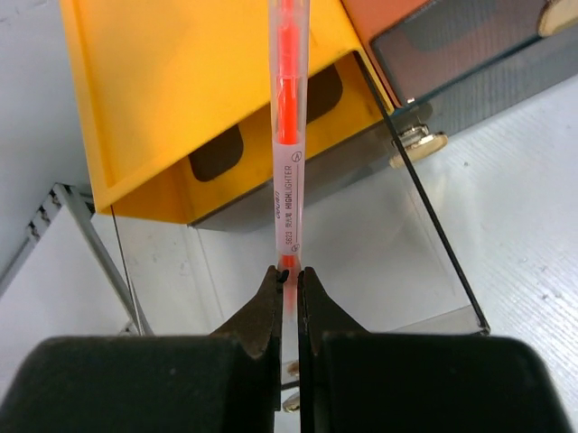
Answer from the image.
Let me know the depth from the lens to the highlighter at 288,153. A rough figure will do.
About 10 centimeters.
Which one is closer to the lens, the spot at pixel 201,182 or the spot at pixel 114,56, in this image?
The spot at pixel 114,56.
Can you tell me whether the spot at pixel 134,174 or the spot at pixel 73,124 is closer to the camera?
The spot at pixel 134,174.
